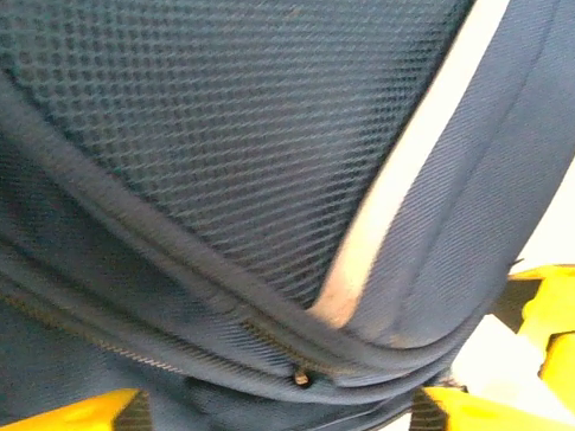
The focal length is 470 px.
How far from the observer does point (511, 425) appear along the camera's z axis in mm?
72

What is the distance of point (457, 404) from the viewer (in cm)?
8.1

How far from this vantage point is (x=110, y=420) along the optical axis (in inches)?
2.90

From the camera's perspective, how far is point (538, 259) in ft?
1.63

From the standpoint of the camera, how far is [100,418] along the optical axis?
0.244ft

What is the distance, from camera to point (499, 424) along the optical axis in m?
0.07
